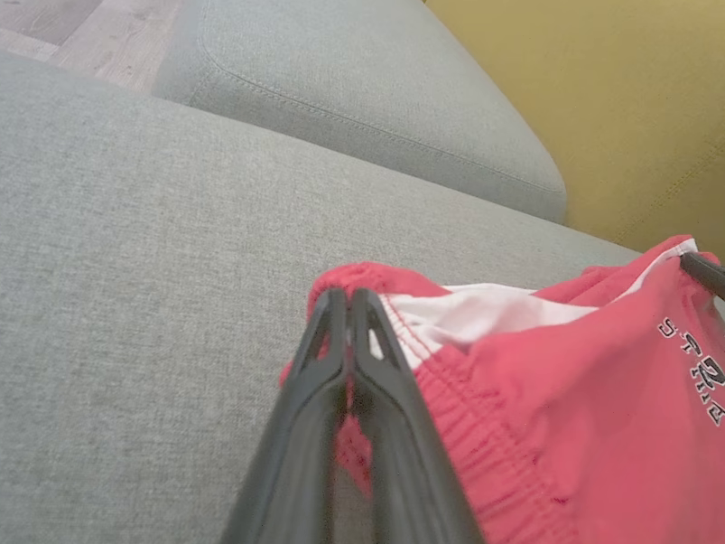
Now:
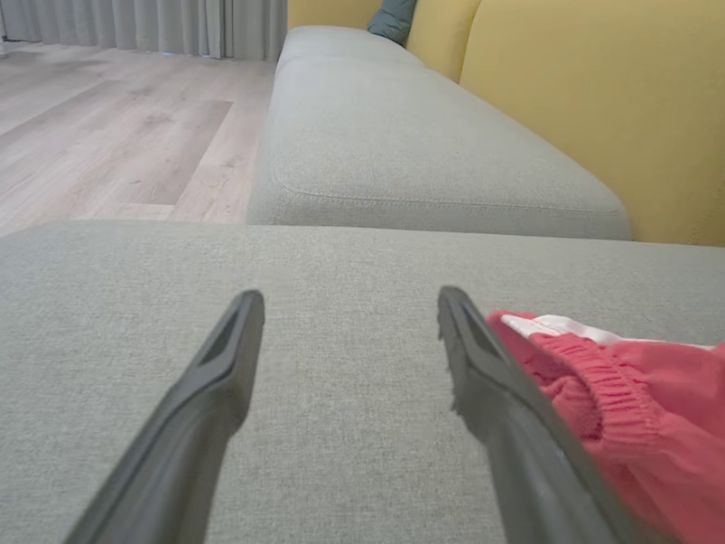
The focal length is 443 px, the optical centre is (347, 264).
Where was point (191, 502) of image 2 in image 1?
on the gripper
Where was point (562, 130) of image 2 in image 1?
[523, 91]
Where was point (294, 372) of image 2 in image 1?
[201, 351]
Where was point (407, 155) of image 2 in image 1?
[370, 67]
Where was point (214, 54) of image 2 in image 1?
out of view
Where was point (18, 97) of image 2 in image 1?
out of view
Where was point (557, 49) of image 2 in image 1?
[542, 0]
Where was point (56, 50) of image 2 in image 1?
out of view
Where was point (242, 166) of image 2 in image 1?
[157, 23]
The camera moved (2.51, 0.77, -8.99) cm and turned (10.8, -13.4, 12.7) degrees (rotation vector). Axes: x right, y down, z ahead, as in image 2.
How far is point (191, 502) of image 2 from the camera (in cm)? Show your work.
Same point in image 1: it moves with the camera, so can't triangulate
Depth ≈ 6.4 cm
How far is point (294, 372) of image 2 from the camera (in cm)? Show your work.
Same point in image 1: (201, 351)
Lens distortion: small
Without the rotation = (201, 351) rotated by (-10.8, 13.4, -12.7) degrees = (336, 456)
Shift in y = 456 − 372 = 84 px
Pixels from centre = 456 − 264 = 192 px
Depth = (focal length × move down − pixels from centre × move ahead) ÷ shift = (443 × 0.77 − 192 × (-8.99)) ÷ 84 = (341.11 − (-1726.08)) ÷ 84 = 2067.19 ÷ 84 = 24.6 cm
